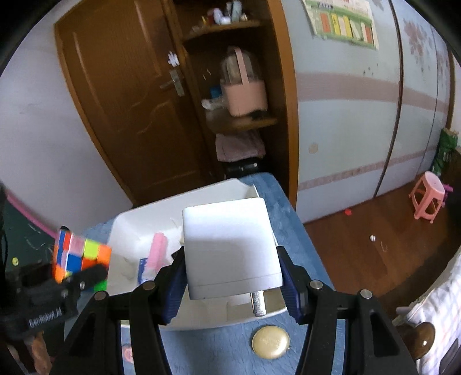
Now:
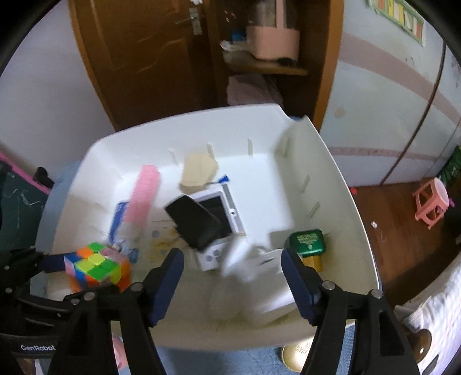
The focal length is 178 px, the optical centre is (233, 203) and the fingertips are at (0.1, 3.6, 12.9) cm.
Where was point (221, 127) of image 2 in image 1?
[200, 201]
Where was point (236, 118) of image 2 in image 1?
[210, 194]
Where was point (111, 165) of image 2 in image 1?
[131, 232]
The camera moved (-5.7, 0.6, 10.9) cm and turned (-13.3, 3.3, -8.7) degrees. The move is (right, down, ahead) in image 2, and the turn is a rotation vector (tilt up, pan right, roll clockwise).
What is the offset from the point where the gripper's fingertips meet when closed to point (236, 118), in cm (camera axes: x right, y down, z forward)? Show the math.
Match in image 1: (210, 194)
Lens distortion: small
Without the rotation = (210, 194) rotated by (13.3, -3.3, 8.7) degrees = (203, 147)
Parallax in x = 203 - 236 = -33 px
Pixels from centre = 203 - 233 = -30 px
Depth = (focal length * move right - pixels from centre * move ahead) / parallax = (178 * (-5.7) - (-30) * 10.9) / (-33) = (-1014.6 - (-327)) / (-33) = -687.6 / (-33) = 20.8 cm
Right of the camera: about 0.5 cm
Down from the camera: about -10.8 cm
From the fingertips = (right, down, depth) - fingertips = (0.5, -10.8, 20.8) - (0.1, 3.6, 12.9) = (0.4, -14.4, 7.9) cm
Would closing now pinch that exact spot? no
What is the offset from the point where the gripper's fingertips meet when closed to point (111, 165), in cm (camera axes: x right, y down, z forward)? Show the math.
Match in image 1: (131, 232)
Lens distortion: too large to triangulate
Depth by eye: about 23.3 cm
Right of the camera: about -19.6 cm
Down from the camera: about -6.2 cm
From the fingertips = (right, down, depth) - fingertips = (-19.6, -6.2, 23.3) - (0.1, 3.6, 12.9) = (-19.7, -9.8, 10.4) cm
Would closing now pinch that exact spot? no
